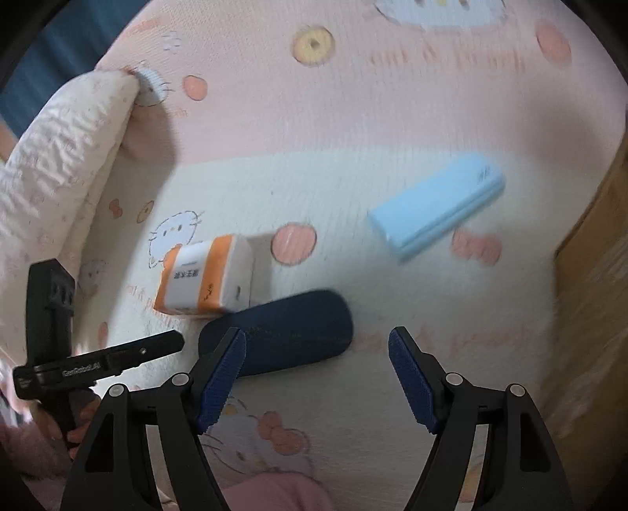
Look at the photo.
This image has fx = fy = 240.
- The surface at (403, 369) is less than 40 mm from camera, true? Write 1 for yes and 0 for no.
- 0
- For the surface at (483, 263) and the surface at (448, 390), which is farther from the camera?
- The surface at (483, 263).
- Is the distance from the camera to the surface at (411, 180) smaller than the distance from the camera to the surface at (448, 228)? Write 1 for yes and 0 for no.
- 0
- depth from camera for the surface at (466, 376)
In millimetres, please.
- About 165 mm.
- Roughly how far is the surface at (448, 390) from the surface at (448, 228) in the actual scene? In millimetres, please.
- About 199 mm.
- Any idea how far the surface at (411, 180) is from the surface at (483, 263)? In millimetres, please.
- About 128 mm.
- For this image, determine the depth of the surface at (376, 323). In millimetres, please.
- About 229 mm.
